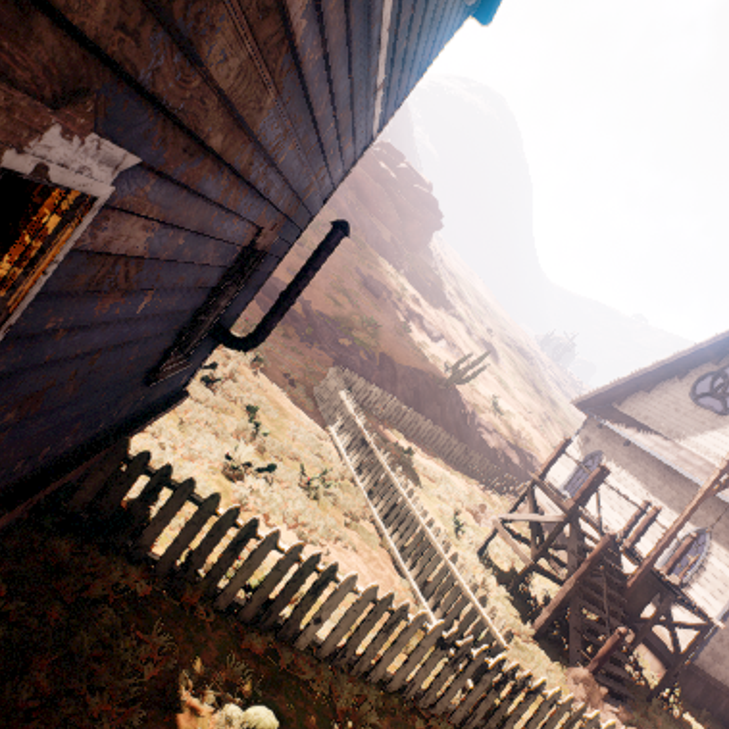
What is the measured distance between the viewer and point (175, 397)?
7.66 meters

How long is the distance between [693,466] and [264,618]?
16336 mm

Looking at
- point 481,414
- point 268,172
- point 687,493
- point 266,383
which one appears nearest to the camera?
point 268,172

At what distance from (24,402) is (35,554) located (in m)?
2.89

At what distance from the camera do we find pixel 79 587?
5.43 metres

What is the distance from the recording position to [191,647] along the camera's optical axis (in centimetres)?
592

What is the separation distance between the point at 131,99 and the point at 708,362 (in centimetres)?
2276

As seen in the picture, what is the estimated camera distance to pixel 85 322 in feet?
10.3

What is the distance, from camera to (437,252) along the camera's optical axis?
63575 millimetres

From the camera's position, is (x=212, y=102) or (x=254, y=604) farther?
(x=254, y=604)

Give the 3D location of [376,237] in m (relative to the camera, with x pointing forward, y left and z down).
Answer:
(46.03, -1.03, -9.64)

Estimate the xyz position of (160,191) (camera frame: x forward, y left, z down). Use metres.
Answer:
(2.84, 0.91, -0.79)

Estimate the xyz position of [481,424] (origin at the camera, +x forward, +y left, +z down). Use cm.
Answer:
(2917, -570, 279)

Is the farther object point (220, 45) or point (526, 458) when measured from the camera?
point (526, 458)

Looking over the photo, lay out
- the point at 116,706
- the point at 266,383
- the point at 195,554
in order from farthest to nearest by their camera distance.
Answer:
1. the point at 266,383
2. the point at 195,554
3. the point at 116,706

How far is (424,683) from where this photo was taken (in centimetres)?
794

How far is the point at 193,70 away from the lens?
7.55ft

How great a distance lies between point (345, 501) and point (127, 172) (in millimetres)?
9907

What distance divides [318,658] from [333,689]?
41cm

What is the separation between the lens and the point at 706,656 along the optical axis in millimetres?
15565

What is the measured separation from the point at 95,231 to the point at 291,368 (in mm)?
17388

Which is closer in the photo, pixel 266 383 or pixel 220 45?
pixel 220 45

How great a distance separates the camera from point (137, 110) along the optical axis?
2155 mm
